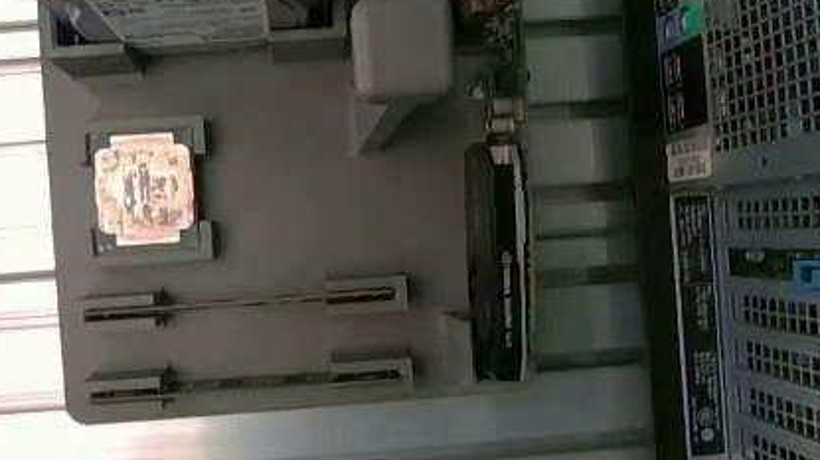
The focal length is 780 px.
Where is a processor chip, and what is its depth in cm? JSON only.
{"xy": [145, 174], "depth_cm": 34.5}
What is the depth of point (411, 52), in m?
0.224
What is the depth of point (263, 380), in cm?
35.7
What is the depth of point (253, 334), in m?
0.358
